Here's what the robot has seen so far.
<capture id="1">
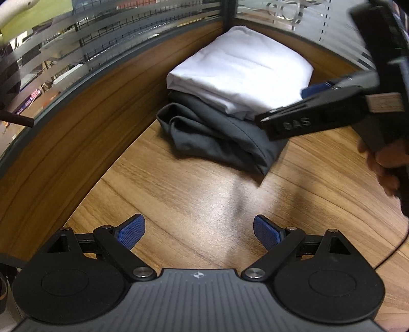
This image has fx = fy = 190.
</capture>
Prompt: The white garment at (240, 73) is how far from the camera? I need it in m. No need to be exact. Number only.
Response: 0.29

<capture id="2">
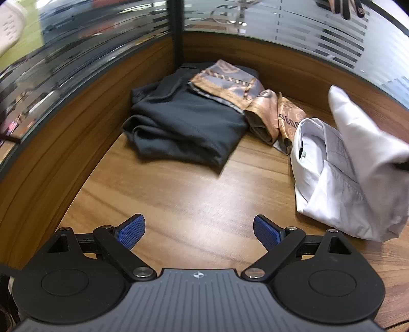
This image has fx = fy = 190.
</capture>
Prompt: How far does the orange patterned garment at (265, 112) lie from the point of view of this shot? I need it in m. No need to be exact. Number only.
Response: 0.33

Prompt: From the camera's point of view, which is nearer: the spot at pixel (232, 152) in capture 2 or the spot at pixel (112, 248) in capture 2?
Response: spot at pixel (112, 248) in capture 2

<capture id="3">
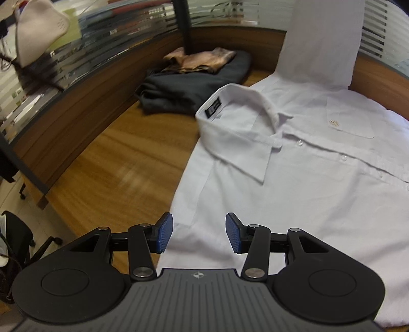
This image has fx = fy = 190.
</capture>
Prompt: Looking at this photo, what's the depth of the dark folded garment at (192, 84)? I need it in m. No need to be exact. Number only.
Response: 0.38

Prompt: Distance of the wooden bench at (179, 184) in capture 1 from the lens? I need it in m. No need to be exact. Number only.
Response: 0.28

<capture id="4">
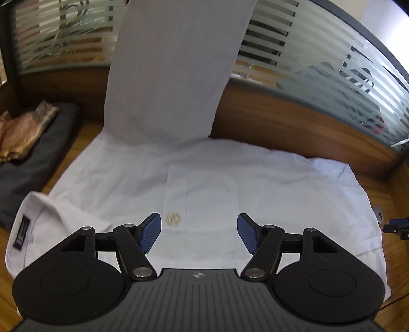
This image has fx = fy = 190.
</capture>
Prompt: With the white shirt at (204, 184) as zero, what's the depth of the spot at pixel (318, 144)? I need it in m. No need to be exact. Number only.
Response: 0.06

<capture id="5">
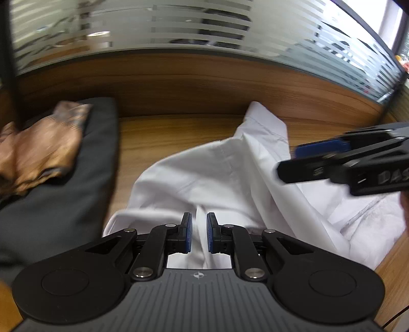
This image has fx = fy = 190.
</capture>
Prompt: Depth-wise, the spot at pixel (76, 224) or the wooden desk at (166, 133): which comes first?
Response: spot at pixel (76, 224)

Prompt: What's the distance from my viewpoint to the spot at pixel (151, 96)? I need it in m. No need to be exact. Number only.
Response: 0.32

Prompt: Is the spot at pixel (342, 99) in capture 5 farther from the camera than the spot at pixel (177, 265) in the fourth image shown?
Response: Yes

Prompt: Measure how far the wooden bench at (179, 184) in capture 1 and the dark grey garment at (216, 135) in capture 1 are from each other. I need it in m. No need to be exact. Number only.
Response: 0.09

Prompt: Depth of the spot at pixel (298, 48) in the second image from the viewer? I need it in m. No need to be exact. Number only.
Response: 0.35

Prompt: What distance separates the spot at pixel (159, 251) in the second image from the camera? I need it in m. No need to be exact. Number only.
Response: 0.25

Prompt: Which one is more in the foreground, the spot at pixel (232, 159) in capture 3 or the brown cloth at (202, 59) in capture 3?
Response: spot at pixel (232, 159) in capture 3

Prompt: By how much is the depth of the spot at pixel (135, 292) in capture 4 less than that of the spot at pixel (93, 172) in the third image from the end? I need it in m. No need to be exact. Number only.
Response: 0.28

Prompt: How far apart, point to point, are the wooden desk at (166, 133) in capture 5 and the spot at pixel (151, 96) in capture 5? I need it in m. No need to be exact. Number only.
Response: 0.07

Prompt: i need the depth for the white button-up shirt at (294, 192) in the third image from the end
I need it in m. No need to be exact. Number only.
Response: 0.25

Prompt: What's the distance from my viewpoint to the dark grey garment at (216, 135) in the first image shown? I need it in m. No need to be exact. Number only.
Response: 0.28

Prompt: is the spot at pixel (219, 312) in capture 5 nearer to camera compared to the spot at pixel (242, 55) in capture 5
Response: Yes

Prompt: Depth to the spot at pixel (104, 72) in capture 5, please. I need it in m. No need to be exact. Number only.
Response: 0.26

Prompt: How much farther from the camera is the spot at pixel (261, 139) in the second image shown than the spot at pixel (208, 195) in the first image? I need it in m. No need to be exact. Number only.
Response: 0.09

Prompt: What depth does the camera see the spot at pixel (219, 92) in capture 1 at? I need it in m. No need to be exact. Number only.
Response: 0.28

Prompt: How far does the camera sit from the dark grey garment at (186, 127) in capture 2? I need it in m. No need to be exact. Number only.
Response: 0.31

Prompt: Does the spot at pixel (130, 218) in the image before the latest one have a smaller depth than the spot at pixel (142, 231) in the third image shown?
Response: No

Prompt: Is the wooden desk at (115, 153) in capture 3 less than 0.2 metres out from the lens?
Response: No

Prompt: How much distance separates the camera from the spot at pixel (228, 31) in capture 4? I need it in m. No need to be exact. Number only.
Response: 0.19

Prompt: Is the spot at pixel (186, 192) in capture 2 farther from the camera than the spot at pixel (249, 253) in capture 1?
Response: Yes

